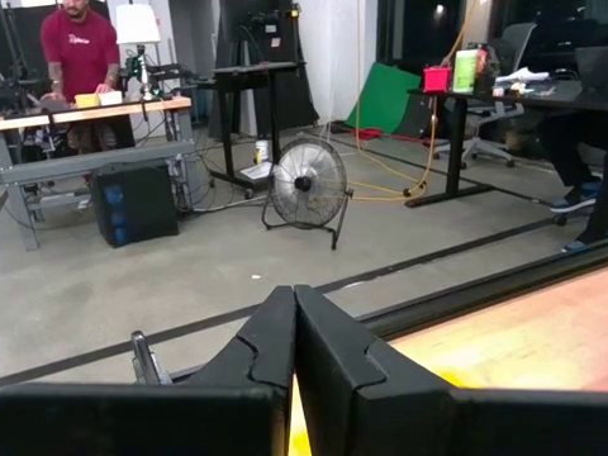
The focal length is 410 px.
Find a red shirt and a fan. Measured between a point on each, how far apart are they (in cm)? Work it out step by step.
Red shirt: at (80, 46), depth: about 249.5 cm
Fan: at (308, 190), depth: about 232.2 cm
Offset in the image plane: about 164.3 cm
Depth offset = 249.5 - 232.2 = 17.3 cm
Total distance = sqrt(offset in the image plane^2 + depth offset^2) = sqrt(164.3^2 + 17.3^2) = 165.2 cm
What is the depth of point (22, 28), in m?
2.949
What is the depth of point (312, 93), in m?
4.939
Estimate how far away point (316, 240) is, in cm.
240.5
